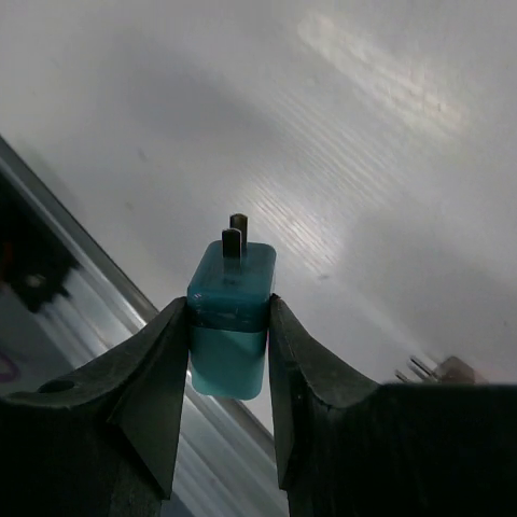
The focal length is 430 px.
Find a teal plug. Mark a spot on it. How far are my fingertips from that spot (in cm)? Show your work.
Where the fingertips would meet: pixel (228, 308), depth ≈ 14.9 cm
Teal plug: pixel (231, 285), depth ≈ 13.3 cm
Forward = object depth − fingertip depth = 13.3 − 14.9 = -1.6 cm
Right of the fingertips ≈ 0.1 cm
Down from the fingertips ≈ -0.9 cm
Straight-line distance = √(forward² + right² + down²) = √((-1.6)² + 0.1² + (-0.9)²) = 1.8 cm
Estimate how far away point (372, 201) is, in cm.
24.2
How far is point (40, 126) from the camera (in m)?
0.352
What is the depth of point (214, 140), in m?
0.282
